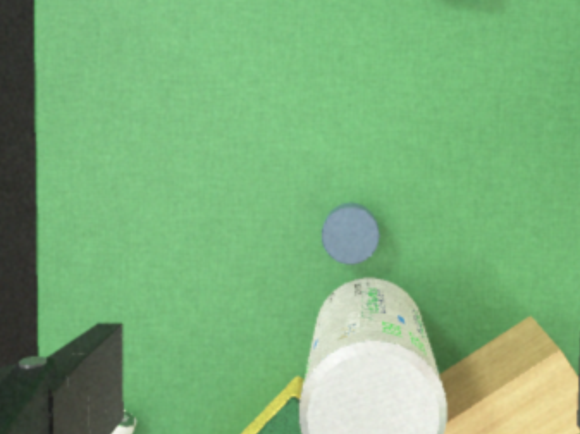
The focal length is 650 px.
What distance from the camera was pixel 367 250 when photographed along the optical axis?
1.252 ft

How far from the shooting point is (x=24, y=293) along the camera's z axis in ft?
2.989

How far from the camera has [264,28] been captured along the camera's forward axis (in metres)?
0.391

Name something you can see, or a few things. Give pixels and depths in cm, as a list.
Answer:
- cylinder (350, 233): 38.1 cm
- block (506, 405): 34.8 cm
- can (372, 383): 28.9 cm

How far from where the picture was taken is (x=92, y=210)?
1.374 feet

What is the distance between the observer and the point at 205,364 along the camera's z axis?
42.6cm

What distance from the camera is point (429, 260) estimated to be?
0.401m

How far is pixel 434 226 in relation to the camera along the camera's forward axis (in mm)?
398

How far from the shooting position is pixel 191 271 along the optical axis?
41.8cm
